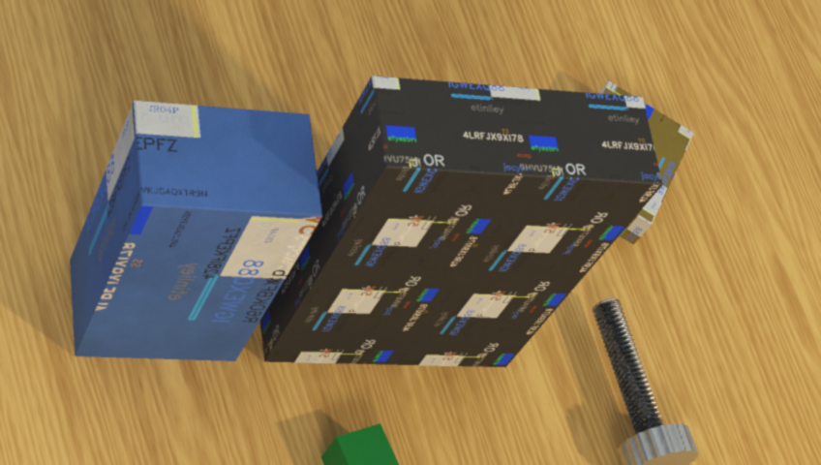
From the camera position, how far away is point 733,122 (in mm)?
1434

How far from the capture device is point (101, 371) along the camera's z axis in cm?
116.0

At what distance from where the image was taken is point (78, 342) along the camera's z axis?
1149 millimetres

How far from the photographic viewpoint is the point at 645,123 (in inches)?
42.82

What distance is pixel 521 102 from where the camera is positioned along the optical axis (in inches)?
41.92

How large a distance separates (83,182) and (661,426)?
394mm

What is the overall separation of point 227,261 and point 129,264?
0.054m

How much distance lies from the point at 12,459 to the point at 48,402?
0.141ft

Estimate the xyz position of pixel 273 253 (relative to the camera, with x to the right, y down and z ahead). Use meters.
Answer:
(-0.076, 0.012, 1.078)

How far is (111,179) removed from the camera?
1086 millimetres

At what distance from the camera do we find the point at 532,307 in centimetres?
118.5

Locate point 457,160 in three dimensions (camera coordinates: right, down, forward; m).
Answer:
(0.025, -0.038, 1.030)

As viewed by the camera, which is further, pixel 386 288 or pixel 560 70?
pixel 560 70

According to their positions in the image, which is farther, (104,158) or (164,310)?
(104,158)

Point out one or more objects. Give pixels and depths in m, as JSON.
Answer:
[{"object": "box", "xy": [192, 231], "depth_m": 1.044}]

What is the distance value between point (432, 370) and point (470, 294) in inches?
3.91

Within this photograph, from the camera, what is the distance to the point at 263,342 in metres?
1.203

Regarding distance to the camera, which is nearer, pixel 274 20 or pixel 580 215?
pixel 580 215
